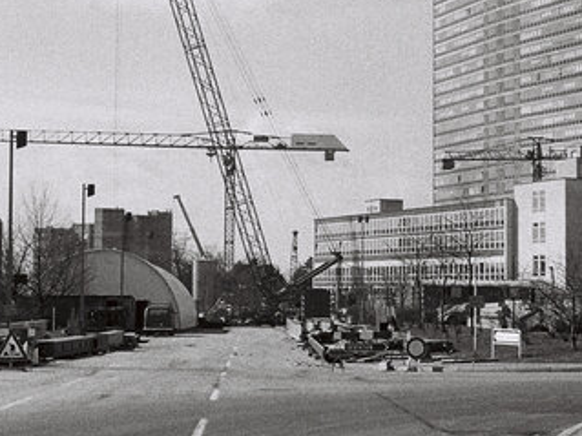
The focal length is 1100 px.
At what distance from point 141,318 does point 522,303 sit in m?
26.4

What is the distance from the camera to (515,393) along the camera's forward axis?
990 inches

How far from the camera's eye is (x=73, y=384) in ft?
89.4

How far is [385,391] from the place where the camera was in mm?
25509

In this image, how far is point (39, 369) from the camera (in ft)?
110

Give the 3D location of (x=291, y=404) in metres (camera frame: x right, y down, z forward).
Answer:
(-0.02, 3.62, 21.66)

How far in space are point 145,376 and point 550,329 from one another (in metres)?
27.2

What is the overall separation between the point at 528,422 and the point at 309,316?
37.6m

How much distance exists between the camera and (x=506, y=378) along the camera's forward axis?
30.6 metres

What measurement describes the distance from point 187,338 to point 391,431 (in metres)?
50.2

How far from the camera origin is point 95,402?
21.6 metres

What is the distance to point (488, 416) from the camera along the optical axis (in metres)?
19.9

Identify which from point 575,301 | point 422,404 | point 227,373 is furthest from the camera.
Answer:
point 575,301

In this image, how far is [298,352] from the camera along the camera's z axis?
152 ft

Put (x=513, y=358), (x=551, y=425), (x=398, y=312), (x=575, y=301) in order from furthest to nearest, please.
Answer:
(x=398, y=312) > (x=575, y=301) > (x=513, y=358) > (x=551, y=425)

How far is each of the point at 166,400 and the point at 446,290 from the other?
1714 inches

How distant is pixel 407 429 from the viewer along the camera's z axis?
17.5 metres

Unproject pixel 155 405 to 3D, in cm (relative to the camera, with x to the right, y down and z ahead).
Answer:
(-257, 357, 2085)

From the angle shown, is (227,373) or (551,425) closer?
(551,425)

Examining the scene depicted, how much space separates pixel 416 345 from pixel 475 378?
18.1ft

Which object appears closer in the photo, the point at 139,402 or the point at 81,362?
the point at 139,402

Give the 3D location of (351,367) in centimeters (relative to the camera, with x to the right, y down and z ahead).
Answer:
(189, 478, 3577)

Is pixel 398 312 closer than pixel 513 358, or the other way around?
pixel 513 358
